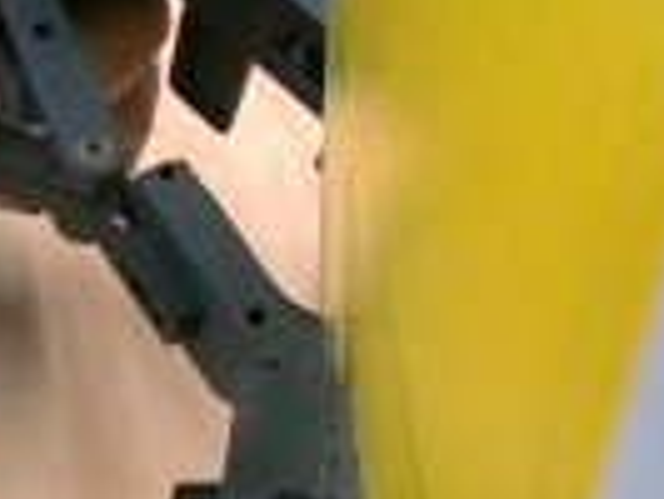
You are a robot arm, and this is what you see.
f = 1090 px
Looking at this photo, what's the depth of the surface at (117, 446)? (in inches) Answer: I'd estimate 10 in.
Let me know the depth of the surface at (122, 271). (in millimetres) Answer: It's 176 mm away.
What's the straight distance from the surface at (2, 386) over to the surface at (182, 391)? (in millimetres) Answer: roughly 46 mm
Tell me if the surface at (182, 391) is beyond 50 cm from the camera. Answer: no
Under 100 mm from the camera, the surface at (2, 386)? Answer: no
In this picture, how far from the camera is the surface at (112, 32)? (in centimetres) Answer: Maybe 22 cm.
